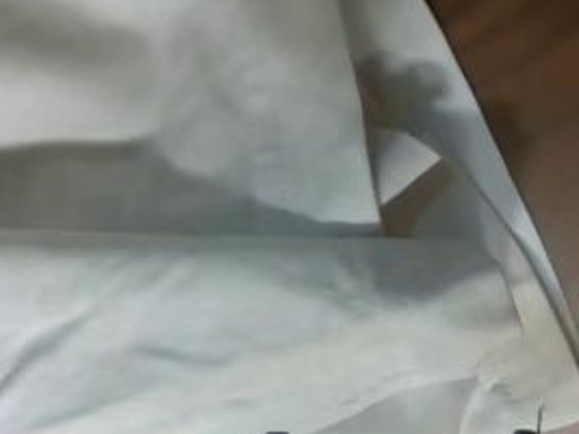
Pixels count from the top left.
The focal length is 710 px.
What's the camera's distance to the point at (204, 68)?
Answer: 6.3 inches.
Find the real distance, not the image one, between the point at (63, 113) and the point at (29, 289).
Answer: 1.7 inches.
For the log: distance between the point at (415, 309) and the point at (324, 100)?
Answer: 2.1 inches.
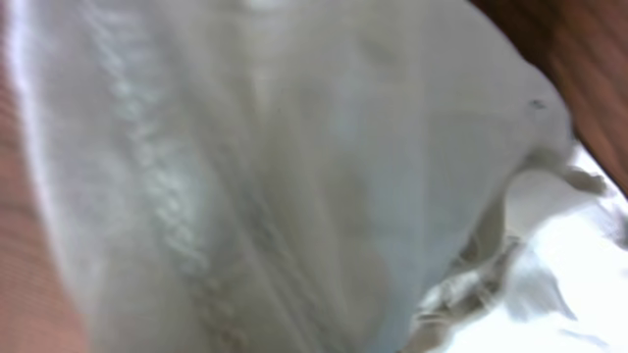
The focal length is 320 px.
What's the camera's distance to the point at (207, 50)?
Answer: 6.9 inches.
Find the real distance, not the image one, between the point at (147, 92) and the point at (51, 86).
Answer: 2.1 inches.
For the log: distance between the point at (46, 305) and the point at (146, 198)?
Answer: 5.1 inches.
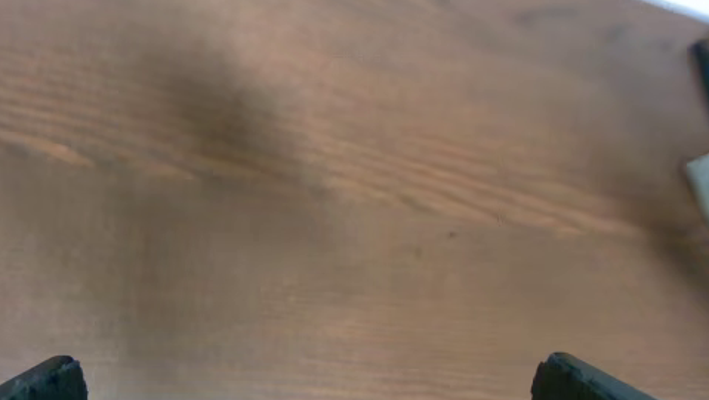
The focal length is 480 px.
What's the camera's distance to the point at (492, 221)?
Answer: 17.5 inches.
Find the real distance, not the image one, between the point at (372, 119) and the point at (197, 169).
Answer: 6.3 inches.
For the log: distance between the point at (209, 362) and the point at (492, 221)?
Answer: 10.7 inches.
